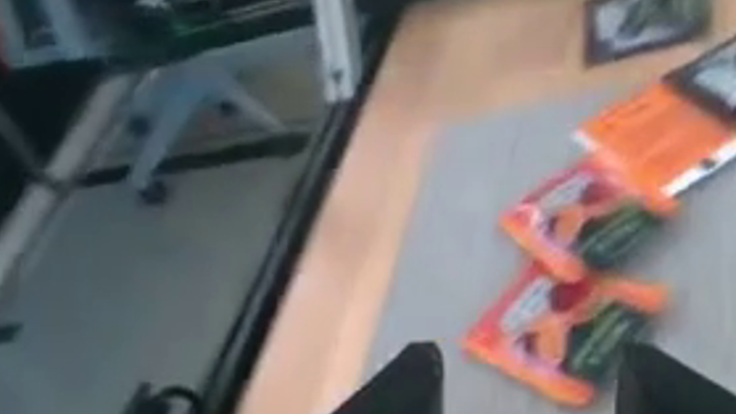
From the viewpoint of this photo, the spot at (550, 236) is 409 millimetres away.
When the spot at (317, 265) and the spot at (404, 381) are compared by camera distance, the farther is the spot at (317, 265).
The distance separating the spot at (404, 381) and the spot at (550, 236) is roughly 326 millimetres.
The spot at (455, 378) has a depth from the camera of 382 millimetres.
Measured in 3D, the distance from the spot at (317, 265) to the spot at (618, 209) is 172 millimetres.
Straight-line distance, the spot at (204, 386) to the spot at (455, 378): 142 millimetres.
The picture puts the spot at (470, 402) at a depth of 369 millimetres.
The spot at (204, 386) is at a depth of 448 millimetres.
